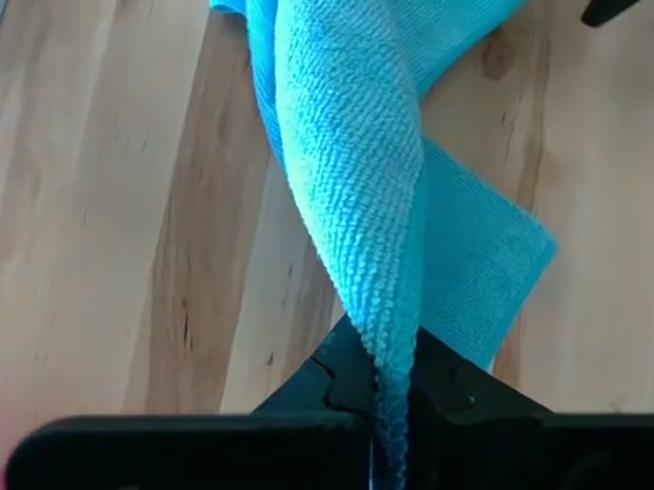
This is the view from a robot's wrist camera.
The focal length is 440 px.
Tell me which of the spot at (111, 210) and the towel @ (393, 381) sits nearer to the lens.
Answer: The towel @ (393, 381)
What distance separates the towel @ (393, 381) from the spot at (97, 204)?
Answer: 7.3 in
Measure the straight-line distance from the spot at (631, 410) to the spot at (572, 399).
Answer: 1.5 in
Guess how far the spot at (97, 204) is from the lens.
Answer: 8.4 in
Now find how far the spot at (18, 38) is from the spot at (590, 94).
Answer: 11.9 in
